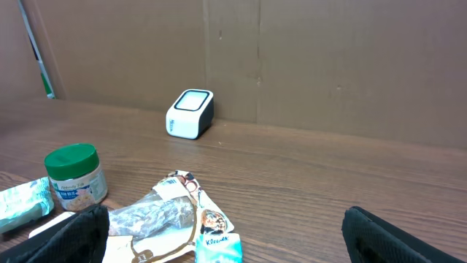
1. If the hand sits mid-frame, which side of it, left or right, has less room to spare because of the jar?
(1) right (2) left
2
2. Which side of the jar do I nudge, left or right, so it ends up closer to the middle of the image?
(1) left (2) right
1
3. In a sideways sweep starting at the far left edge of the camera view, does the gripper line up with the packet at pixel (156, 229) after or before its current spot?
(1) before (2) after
1
